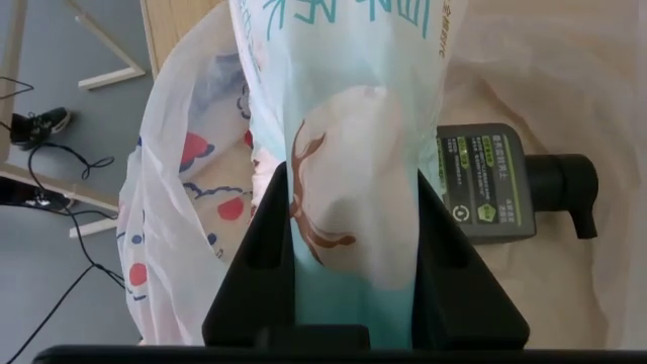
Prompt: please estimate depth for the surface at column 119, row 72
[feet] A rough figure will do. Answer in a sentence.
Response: The camera is separated from the surface at column 119, row 72 by 4 ft.

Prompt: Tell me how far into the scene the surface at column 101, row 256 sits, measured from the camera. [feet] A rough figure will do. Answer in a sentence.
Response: The distance from the camera to the surface at column 101, row 256 is 4 ft.

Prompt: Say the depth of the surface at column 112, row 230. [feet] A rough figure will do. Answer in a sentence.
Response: The surface at column 112, row 230 appears at a camera distance of 4 ft.

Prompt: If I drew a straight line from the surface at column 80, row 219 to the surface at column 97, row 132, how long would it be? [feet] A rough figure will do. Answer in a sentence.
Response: Measured in 3D, the distance from the surface at column 80, row 219 to the surface at column 97, row 132 is 1 ft.

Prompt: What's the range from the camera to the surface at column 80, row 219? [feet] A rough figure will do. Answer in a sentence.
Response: Along the camera's viewing axis, the surface at column 80, row 219 is 4 ft out.

